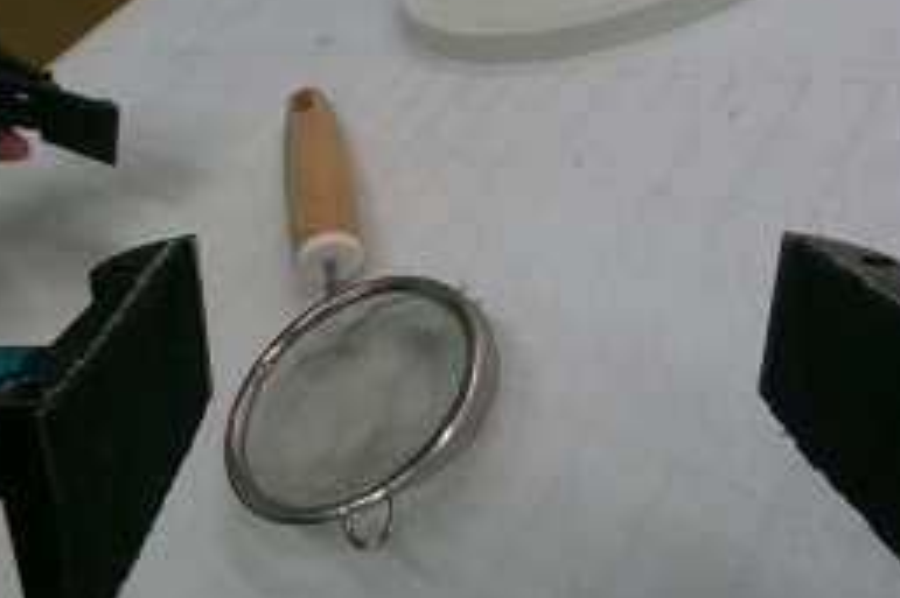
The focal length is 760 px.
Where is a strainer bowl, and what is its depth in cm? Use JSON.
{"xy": [365, 393], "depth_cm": 19.6}
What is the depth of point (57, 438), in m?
0.066
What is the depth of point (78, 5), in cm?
183.7
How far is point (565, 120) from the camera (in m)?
0.241
